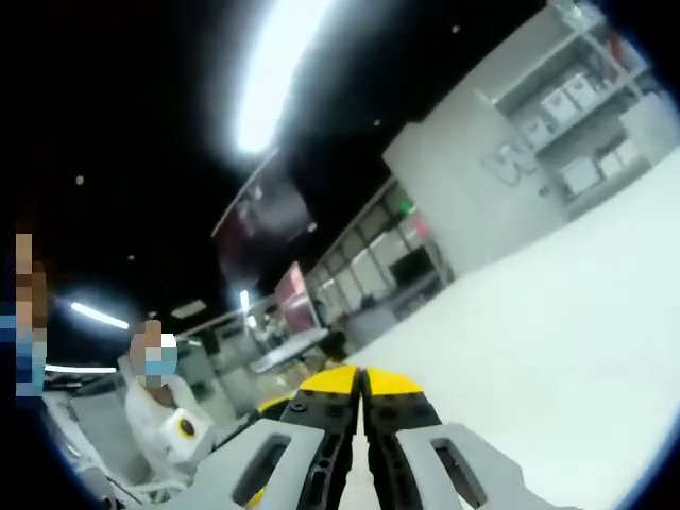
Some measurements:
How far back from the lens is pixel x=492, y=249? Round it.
The depth is 9 feet.

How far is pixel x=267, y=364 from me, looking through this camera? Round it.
2 feet, roughly.

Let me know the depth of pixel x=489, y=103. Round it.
Depth: 6 feet.

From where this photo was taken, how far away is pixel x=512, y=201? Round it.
Close to 8 feet.

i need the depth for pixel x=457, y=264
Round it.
About 10 feet from the camera.

